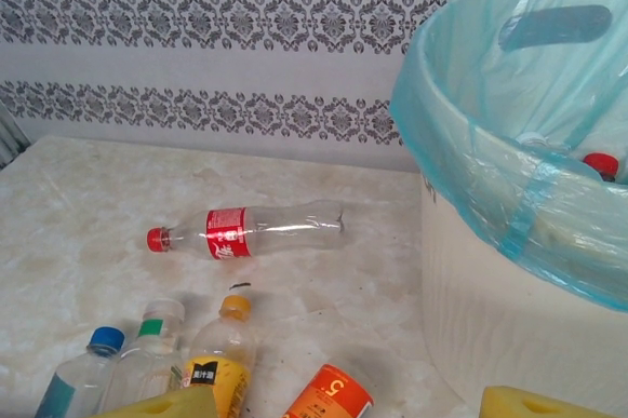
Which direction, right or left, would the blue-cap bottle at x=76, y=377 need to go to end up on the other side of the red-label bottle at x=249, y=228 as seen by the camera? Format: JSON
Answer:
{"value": "right"}
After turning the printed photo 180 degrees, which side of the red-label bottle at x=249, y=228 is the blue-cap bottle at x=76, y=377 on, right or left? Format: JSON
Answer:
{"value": "right"}
